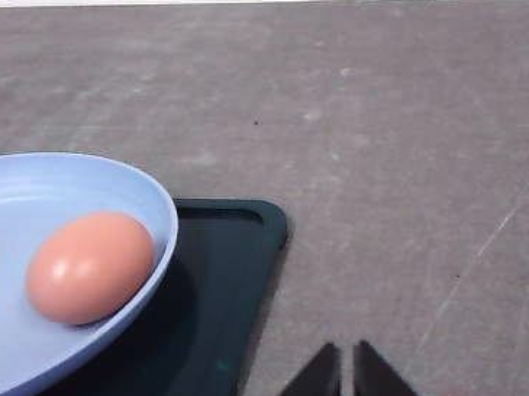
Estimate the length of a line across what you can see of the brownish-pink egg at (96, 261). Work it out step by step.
Actual size ≈ 5.6 cm
Edge pixels: (43, 315), (137, 221)
Size in the image = √((137 − 43)² + (315 − 221)²) = 133 px
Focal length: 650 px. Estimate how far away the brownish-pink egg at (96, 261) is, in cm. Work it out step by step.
Depth = focal length × actual size ÷ size in the image = 650 × 5.6 ÷ 133 = 27.4 cm
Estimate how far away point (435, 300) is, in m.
0.307
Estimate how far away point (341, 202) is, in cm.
38.2
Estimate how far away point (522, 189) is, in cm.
38.3
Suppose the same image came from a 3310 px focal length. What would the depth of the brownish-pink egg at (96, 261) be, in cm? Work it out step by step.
Depth = focal length × actual size ÷ size in the image = 3310 × 5.6 ÷ 133 = 139.4 cm
